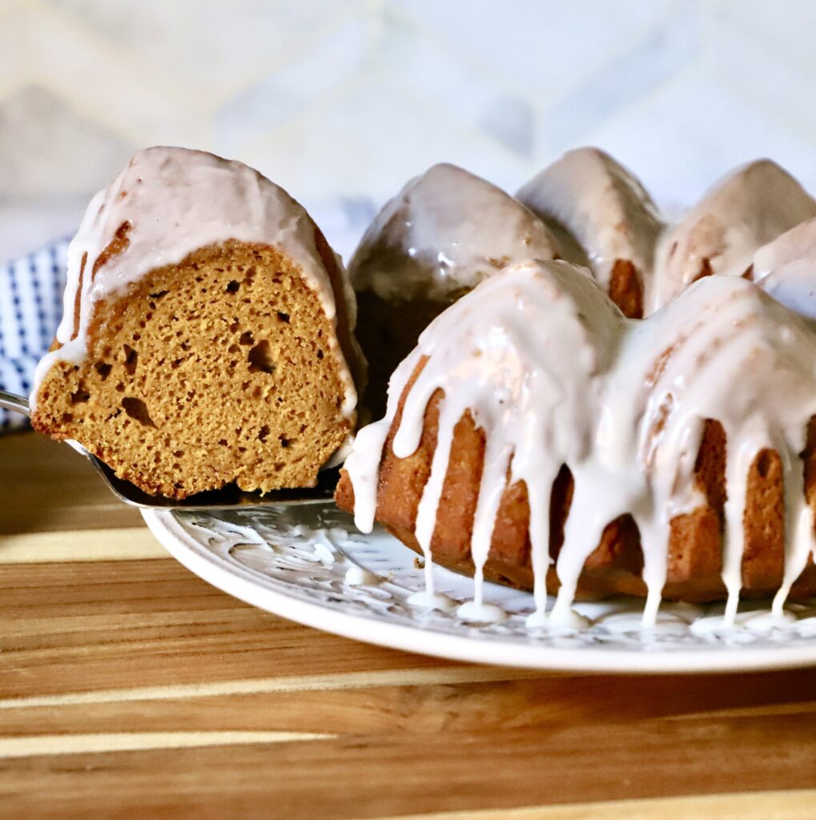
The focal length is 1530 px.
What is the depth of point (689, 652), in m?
0.31
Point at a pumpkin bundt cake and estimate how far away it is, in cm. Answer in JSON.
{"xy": [201, 332], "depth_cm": 39.5}
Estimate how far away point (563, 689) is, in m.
0.33
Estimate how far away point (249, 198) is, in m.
0.39
